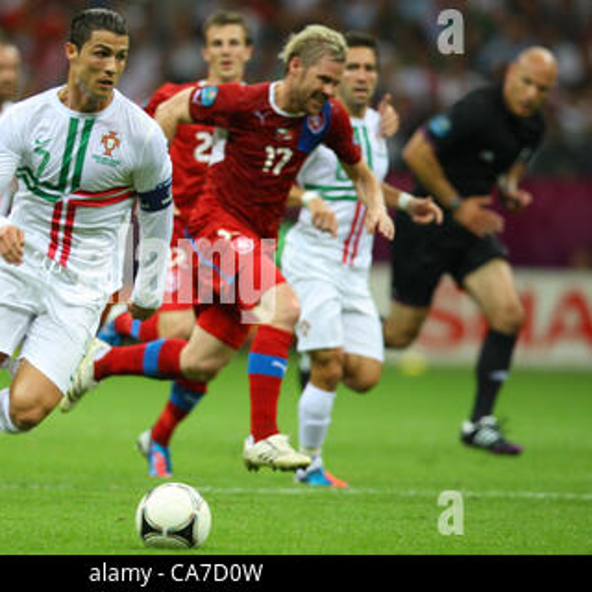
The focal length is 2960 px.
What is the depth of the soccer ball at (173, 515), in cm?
1143.7
